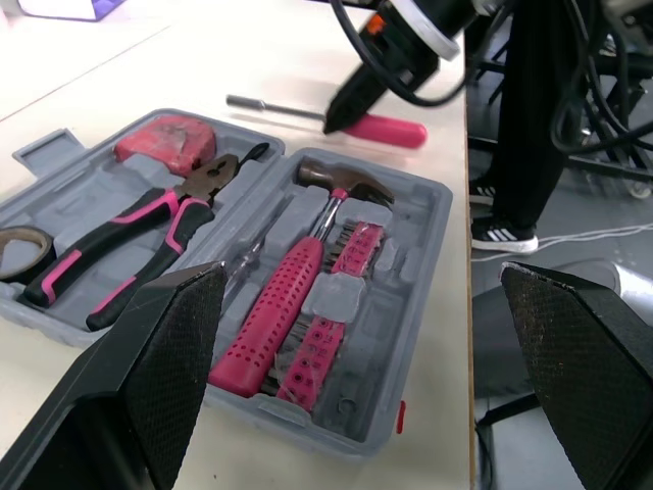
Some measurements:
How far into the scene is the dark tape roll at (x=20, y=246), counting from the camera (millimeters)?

About 230 millimeters

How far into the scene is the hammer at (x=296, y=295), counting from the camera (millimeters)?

About 212 millimeters

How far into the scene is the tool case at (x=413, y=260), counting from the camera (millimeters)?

About 245 millimeters

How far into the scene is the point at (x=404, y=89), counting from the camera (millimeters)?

About 294 millimeters

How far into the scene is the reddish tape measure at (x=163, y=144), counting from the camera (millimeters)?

About 297 millimeters

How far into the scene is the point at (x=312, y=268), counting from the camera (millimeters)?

About 227 millimeters

